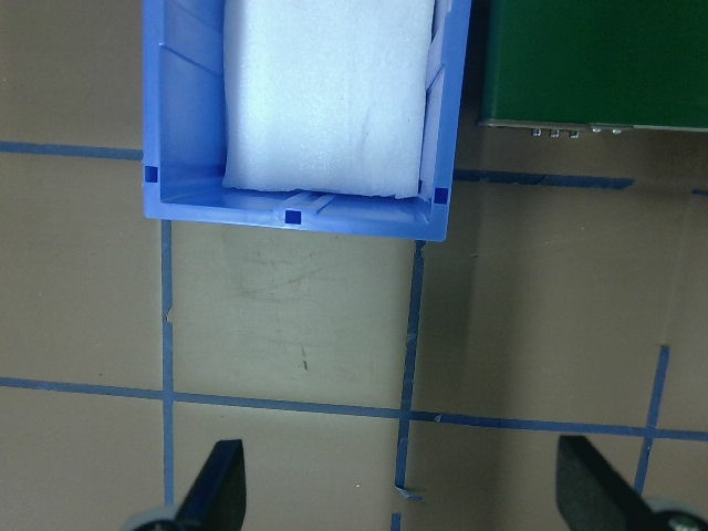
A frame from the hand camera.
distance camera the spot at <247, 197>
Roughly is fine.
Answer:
About 41 centimeters.
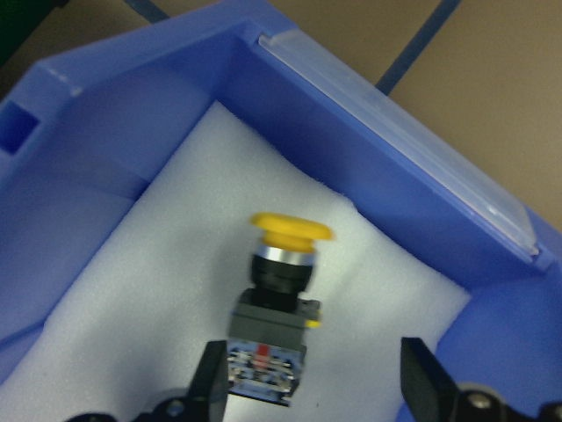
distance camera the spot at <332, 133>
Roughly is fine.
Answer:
About 19 centimeters.
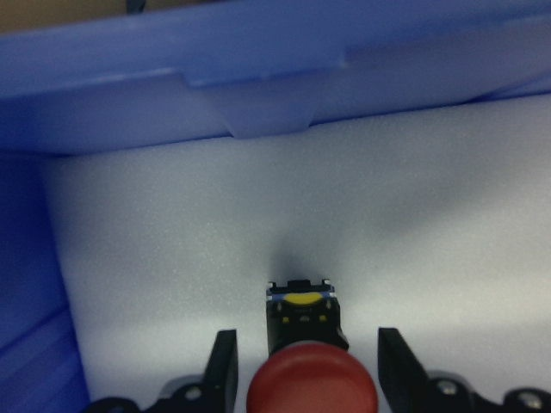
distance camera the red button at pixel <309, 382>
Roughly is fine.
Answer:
About 11 centimeters.
